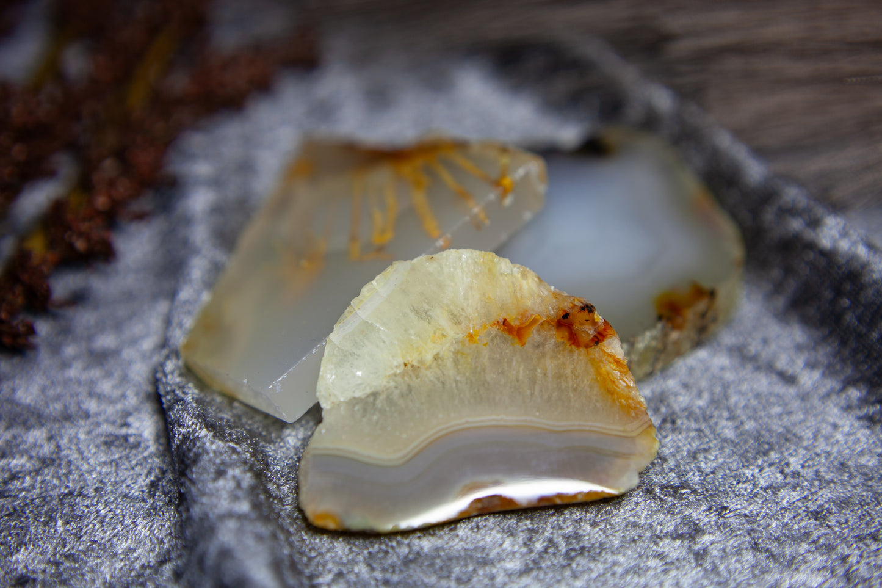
The camera sees the translucent agate slice at (345, 253) at a depth of 108mm.
Pixel (715, 270) is at a depth of 109mm.
The distance from the camera to pixel (71, 187) comes out to 135mm.
Comparing pixel (481, 311) and pixel (2, 148), the more distant object is pixel (2, 148).
Straight-line distance, pixel (481, 311) to the translucent agate slice at (345, 253): 25mm.
